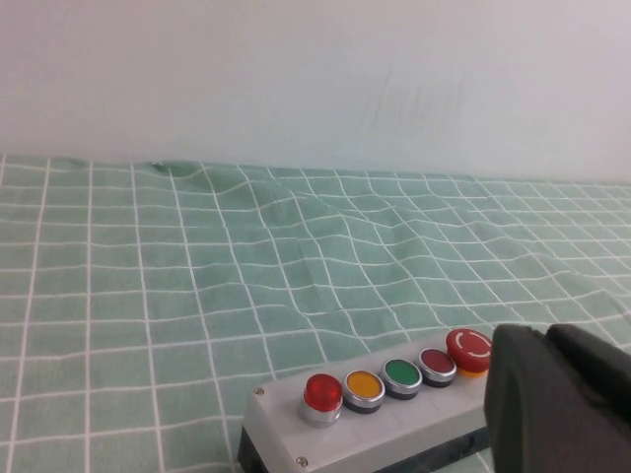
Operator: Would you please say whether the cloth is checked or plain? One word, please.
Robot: Checked
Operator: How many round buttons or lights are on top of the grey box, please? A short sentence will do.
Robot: There are five round buttons or lights on top of the grey box.
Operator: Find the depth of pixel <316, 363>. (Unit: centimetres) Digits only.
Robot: 51.2
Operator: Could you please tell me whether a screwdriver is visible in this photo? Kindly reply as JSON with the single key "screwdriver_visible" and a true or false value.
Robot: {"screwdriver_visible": false}
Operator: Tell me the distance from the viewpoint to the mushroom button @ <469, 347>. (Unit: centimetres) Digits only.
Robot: 43.9
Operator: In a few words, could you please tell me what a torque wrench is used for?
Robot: Tightening bolts to a set torque
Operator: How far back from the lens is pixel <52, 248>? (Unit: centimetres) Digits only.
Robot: 58.8
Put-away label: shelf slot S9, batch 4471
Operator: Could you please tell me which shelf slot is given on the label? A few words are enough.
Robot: Shelf slot S9
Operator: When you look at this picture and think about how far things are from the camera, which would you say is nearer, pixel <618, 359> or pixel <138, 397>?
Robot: pixel <618, 359>
